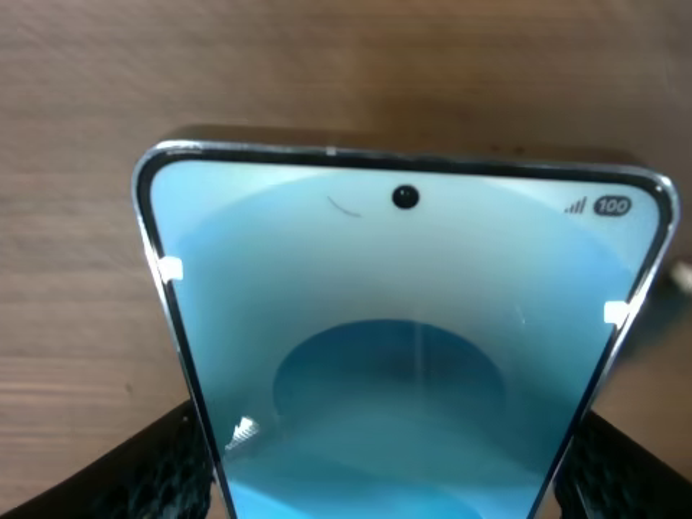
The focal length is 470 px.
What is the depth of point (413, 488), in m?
0.094
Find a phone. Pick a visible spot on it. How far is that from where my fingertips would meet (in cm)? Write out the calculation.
Where the fingertips would meet: pixel (382, 426), depth ≈ 9.5 cm
Phone: pixel (404, 290), depth ≈ 7.0 cm
Ahead = object depth - fingertip depth = 7.0 - 9.5 = -2.5 cm
Right of the fingertips ≈ 0.4 cm
Down from the fingertips ≈ -2.9 cm
Distance = √(ahead² + right² + down²) = √((-2.5)² + 0.4² + (-2.9)²) = 3.8 cm
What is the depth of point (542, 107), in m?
0.115
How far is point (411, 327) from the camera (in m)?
0.074
